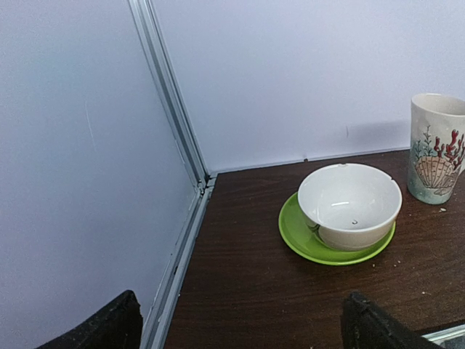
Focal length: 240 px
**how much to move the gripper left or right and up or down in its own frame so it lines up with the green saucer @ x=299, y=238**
Move the gripper 7.1 centimetres to the right and 9.3 centimetres down.

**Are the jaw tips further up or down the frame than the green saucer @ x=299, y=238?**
In the frame, the jaw tips appear further down.

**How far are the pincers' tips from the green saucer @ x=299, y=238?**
The gap is 20.6 centimetres.

